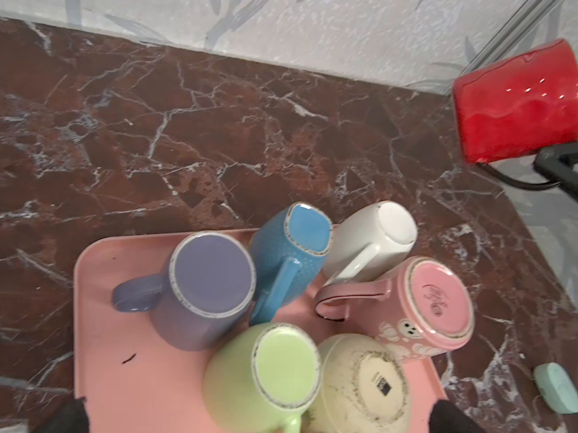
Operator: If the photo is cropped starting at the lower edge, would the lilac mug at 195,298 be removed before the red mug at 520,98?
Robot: yes
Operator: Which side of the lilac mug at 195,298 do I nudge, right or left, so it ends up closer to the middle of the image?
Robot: left
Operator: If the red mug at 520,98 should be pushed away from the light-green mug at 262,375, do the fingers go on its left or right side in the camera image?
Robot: left
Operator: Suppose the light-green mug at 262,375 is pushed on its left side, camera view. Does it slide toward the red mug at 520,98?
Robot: yes
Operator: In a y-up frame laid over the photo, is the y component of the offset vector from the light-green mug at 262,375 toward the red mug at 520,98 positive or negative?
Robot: positive
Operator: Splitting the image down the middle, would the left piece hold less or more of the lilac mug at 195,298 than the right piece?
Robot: more
